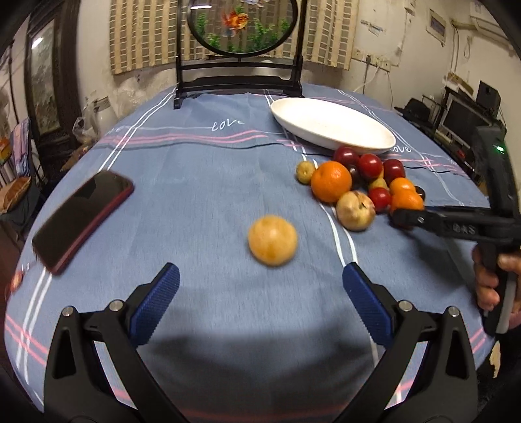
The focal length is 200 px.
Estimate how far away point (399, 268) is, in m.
0.15
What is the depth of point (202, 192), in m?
0.21
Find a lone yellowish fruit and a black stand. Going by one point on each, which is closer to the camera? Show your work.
Lone yellowish fruit: pixel (272, 239), depth ≈ 14.4 cm
Black stand: pixel (240, 81), depth ≈ 49.0 cm
Compare the depths: 14.4 < 49.0
Closer: lone yellowish fruit
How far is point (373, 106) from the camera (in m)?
0.56
